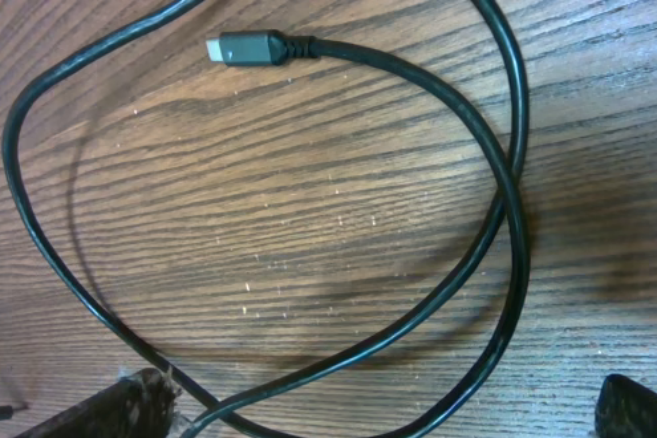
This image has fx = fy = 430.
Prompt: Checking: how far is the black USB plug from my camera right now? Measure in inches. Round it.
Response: Around 6 inches.

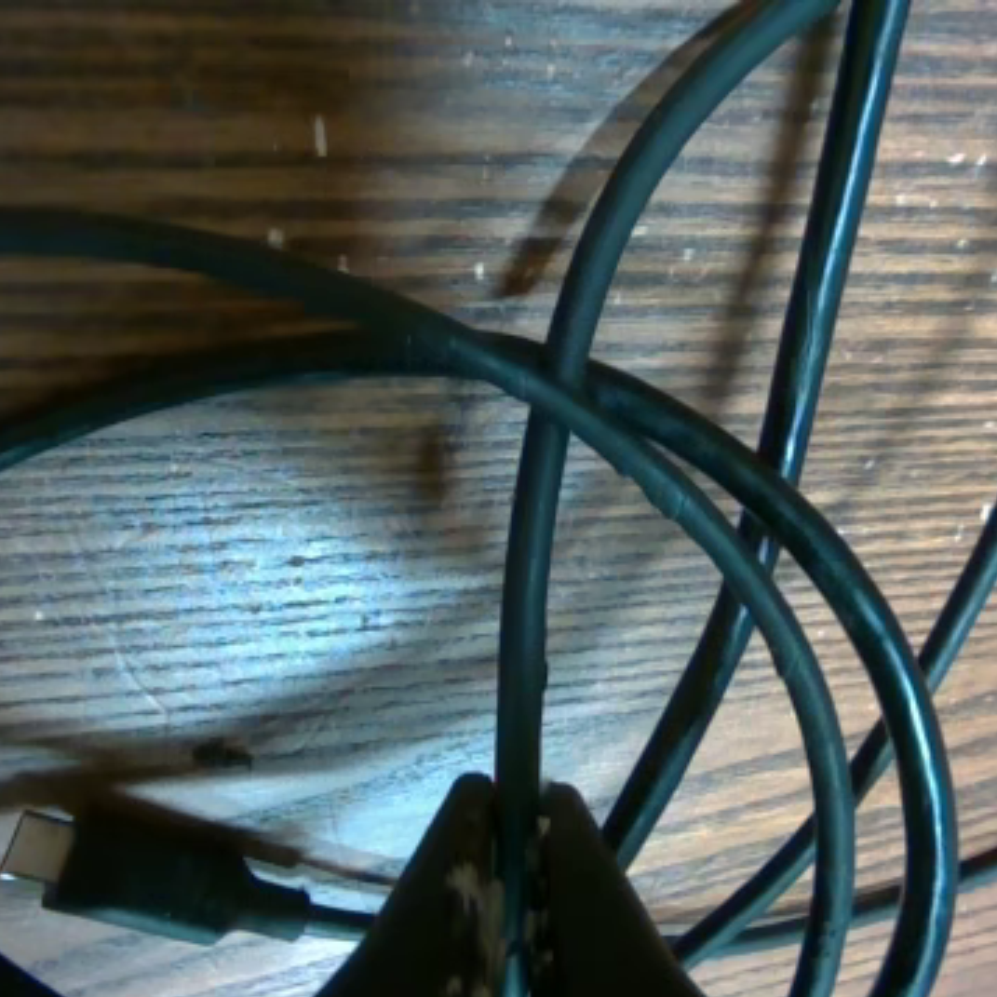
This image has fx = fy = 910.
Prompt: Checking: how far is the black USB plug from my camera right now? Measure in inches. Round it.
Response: Around 5 inches.

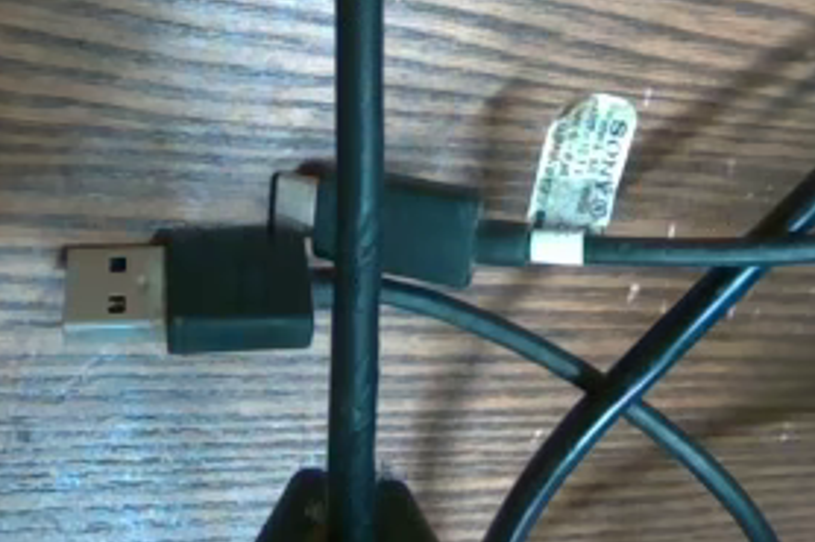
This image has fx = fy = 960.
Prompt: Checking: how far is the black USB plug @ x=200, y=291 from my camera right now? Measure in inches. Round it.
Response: Around 5 inches.

